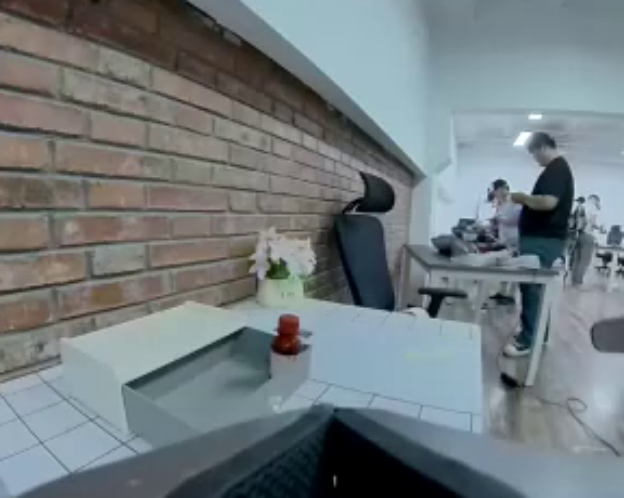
Distance of the surface at (200,377) from the lens? (in millimetres) No need to be exact.
Somewhere near 452 millimetres.
How far from the camera would you say the surface at (137,362) is? (in millimetres) No need to be exact.
The camera is 358 millimetres from the surface at (137,362).
For this photo, is the surface at (24,230) or the surface at (521,55) closer to the camera?
The surface at (24,230) is nearer the lens.
I'd like the distance from the camera to the bottle @ (289,338). (in millimetres) No need to be exact.
Approximately 448 millimetres.
